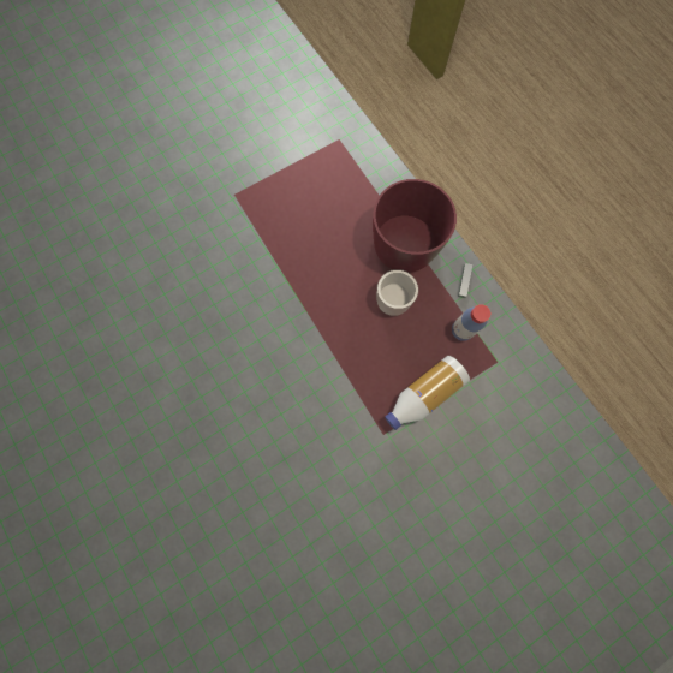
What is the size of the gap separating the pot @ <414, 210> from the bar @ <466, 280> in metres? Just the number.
0.059
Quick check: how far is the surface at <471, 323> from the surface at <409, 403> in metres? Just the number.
0.174
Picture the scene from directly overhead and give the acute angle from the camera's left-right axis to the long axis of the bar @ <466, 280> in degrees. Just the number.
76
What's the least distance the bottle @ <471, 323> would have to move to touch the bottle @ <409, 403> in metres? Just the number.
0.049
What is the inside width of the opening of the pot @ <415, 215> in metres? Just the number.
0.141
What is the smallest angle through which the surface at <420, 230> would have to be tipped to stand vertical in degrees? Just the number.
89
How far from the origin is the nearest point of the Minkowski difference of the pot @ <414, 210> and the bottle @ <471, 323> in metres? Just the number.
0.115
